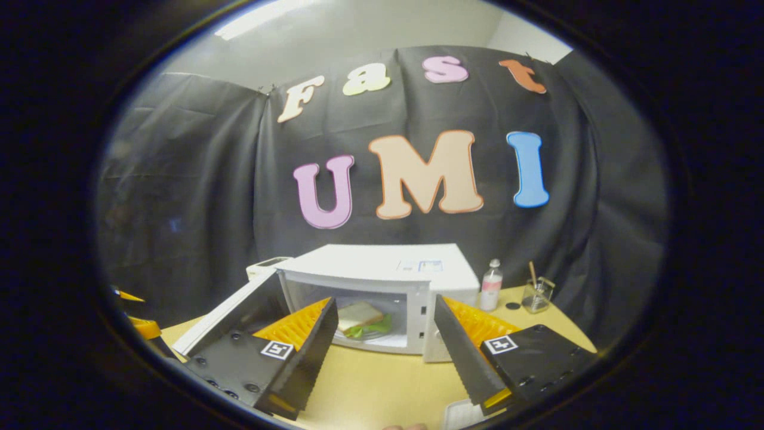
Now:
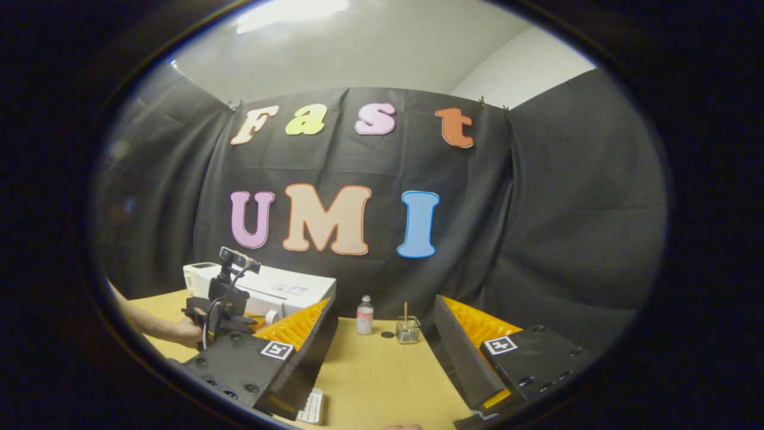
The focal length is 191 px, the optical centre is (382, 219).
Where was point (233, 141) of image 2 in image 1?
[280, 119]
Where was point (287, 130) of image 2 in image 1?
[346, 92]
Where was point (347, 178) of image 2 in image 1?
[439, 124]
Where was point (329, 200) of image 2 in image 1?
[427, 149]
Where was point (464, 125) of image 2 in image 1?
[530, 74]
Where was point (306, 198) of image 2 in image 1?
[398, 151]
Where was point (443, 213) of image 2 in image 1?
[547, 156]
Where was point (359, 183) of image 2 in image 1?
[457, 127]
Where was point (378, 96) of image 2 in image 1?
[432, 52]
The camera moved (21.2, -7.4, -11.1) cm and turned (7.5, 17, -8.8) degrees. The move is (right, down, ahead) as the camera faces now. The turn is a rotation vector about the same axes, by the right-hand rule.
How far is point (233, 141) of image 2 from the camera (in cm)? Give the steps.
Same point in image 1: (280, 119)
Lens distortion: too large to triangulate
Depth ≈ 75.3 cm
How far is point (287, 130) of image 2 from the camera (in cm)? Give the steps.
Same point in image 1: (346, 92)
Lens distortion: too large to triangulate
Depth ≈ 78.2 cm
